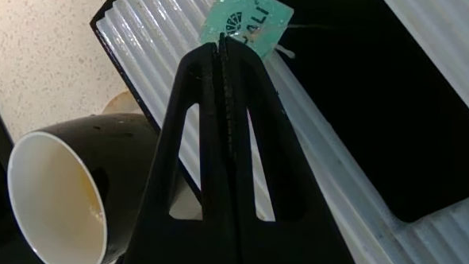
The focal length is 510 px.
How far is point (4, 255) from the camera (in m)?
0.53
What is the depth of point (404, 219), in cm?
12.3
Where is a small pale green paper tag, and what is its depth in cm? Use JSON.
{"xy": [247, 17], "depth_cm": 13.5}
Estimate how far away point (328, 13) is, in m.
0.12
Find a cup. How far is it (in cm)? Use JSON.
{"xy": [109, 156], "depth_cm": 29.3}
